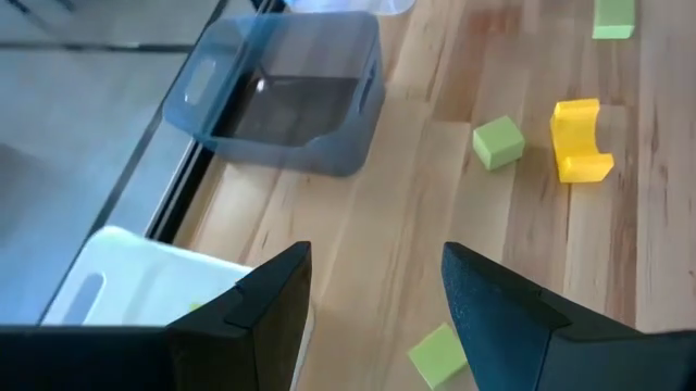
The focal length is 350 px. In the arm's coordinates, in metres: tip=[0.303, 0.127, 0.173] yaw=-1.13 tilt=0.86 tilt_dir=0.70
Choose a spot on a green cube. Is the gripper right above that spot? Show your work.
Green cube: at (498, 139)
Where the gripper would land: (435, 329)
Offset right in the image ≈ 0.070 m
Offset up in the image ≈ 0.141 m
Image right, in the arm's axes = (cos(yaw), sin(yaw)) = (cos(-1.13), sin(-1.13)) = (0.427, -0.904)
Image up, in the arm's axes = (-sin(yaw), cos(yaw)) = (0.904, 0.427)
Move = offset right × image right + offset up × image up = 0.070 × (0.427, -0.904) + 0.141 × (0.904, 0.427) = (0.157, -0.003) m
New position = tip + move = (0.303, 0.127) + (0.157, -0.003) = (0.460, 0.124) m
Distance to move = √(0.157² + (-0.003)²) = 0.157 m
Lined up (within 0.02 m)? 0.157 ≥ 0.02, so no
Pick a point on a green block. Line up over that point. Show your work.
Green block: at (607, 16)
Where the gripper would land: (435, 329)
Offset right in the image ≈ 0.191 m
Offset up in the image ≈ 0.267 m
Image right, in the arm's axes = (cos(yaw), sin(yaw)) = (cos(-1.13), sin(-1.13)) = (0.427, -0.904)
Image up, in the arm's axes = (-sin(yaw), cos(yaw)) = (0.904, 0.427)
Move = offset right × image right + offset up × image up = 0.191 × (0.427, -0.904) + 0.267 × (0.904, 0.427) = (0.323, -0.059) m
New position = tip + move = (0.303, 0.127) + (0.323, -0.059) = (0.626, 0.068) m
Distance to move = √(0.323² + (-0.059)²) = 0.328 m
Lined up before the move (within 0.02 m)? 0.328 ≥ 0.02, so no
